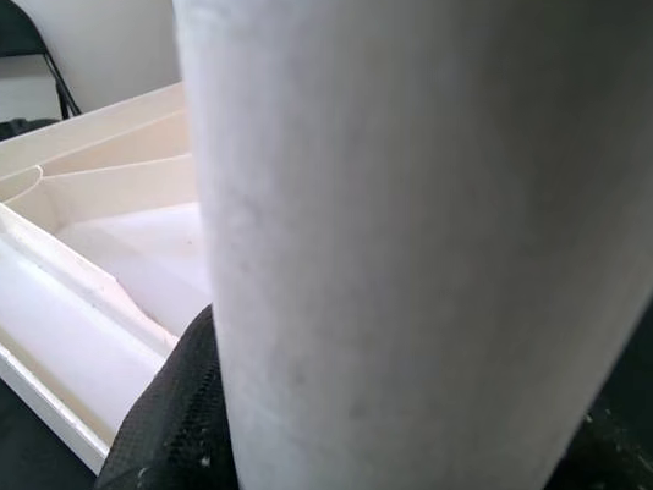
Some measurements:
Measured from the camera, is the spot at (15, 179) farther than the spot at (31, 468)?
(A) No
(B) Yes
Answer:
(B) Yes
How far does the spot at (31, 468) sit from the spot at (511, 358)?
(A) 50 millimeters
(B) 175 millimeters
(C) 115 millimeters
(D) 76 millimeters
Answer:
(B) 175 millimeters
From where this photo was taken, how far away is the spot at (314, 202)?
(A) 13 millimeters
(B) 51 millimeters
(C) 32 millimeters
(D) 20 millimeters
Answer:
(B) 51 millimeters
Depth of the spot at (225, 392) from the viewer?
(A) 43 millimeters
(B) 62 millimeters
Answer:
(B) 62 millimeters
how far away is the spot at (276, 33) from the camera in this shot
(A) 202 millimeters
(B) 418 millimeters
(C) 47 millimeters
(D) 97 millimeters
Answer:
(C) 47 millimeters
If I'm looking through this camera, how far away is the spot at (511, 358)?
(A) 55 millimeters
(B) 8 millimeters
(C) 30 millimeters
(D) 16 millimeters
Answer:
(A) 55 millimeters
